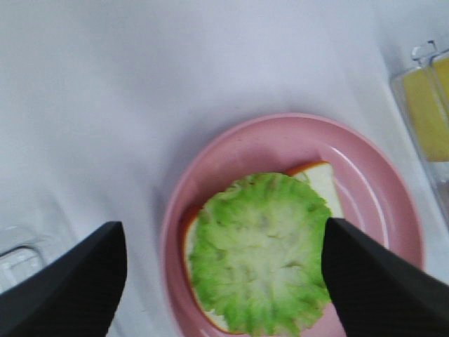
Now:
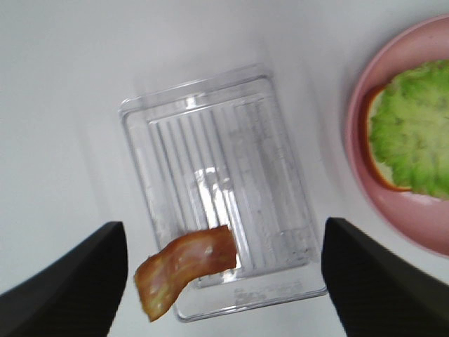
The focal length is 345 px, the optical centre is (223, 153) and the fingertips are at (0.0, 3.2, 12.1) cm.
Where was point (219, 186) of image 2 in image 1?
out of view
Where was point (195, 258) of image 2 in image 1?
out of view
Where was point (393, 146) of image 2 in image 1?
[220, 285]
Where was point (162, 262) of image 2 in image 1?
out of view
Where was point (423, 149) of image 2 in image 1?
[253, 281]
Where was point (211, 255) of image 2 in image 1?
out of view
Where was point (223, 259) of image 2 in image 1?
out of view
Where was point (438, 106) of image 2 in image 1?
[259, 225]
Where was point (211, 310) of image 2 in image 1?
out of view
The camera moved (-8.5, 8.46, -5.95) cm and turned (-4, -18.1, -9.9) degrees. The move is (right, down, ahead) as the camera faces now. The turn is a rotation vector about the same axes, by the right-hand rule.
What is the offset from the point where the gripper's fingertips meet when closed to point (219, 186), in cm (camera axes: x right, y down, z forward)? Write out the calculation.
Same point in image 1: out of view, so can't triangulate
Depth ~ 33.5 cm
Right of the camera = (x - centre x) * depth / focal length = (219 - 223) * 33.5 / 345 = -0.4 cm
Down from the camera = (y - centre y) * depth / focal length = (186 - 153) * 33.5 / 345 = 3.2 cm
Offset = (right, down, depth) - fingertips = (-0.4, 3.2, 33.5) - (0.0, 3.2, 12.1) = (-0.4, 0.0, 21.4) cm
Would closing now pinch that exact spot? no
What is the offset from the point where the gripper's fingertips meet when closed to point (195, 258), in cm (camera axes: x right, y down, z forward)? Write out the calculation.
Same point in image 1: out of view, so can't triangulate
Depth ~ 33.0 cm
Right of the camera = (x - centre x) * depth / focal length = (195 - 223) * 33.0 / 345 = -2.7 cm
Down from the camera = (y - centre y) * depth / focal length = (258 - 153) * 33.0 / 345 = 10.0 cm
Offset = (right, down, depth) - fingertips = (-2.7, 10.0, 33.0) - (0.0, 3.2, 12.1) = (-2.7, 6.8, 20.9) cm
Would closing now pinch that exact spot? no
